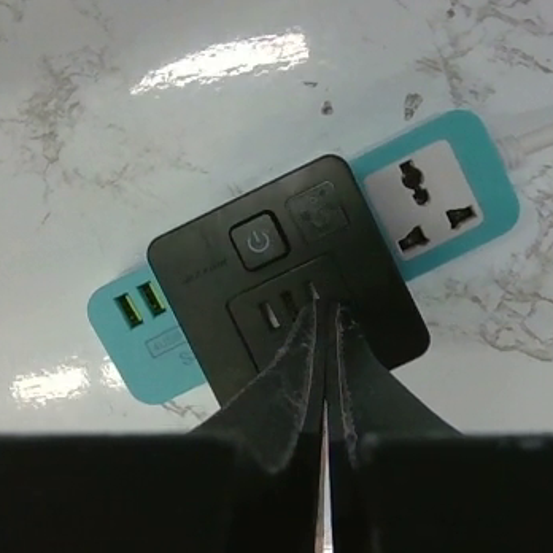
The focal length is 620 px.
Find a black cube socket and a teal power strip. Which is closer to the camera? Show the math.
Black cube socket: pixel (237, 270), depth ~ 16.3 cm
Teal power strip: pixel (132, 315), depth ~ 23.0 cm
Depths: 16.3 < 23.0
Closer: black cube socket
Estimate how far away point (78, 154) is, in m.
0.25
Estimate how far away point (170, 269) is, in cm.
16.3
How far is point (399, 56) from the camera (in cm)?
24.5
